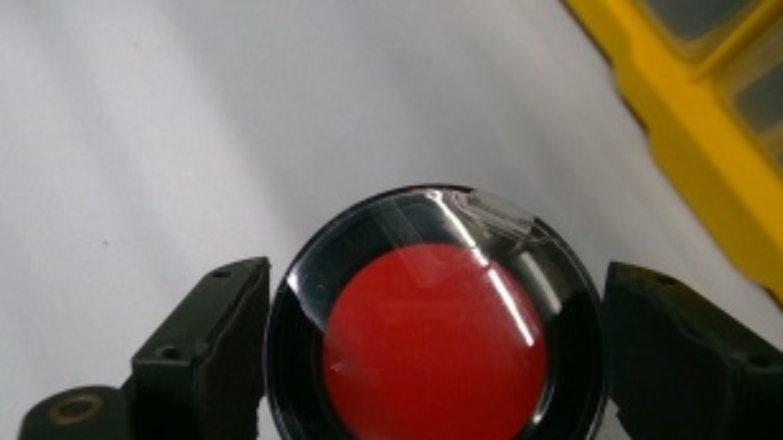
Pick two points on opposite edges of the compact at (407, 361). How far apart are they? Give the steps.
Physical size ≈ 5.1 cm
Opposite edges: (265, 361), (603, 361)
Size in pixels = 603 - 265 = 338 px
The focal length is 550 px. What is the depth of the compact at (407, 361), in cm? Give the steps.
Depth = focal length * physical size / size in pixels = 550 * 5.1 / 338 = 8.3 cm
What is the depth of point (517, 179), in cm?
18.7
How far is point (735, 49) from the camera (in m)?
0.15
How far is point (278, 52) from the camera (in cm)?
19.8
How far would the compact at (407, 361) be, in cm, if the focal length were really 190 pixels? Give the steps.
Depth = focal length * physical size / size in pixels = 190 * 5.1 / 338 = 2.9 cm
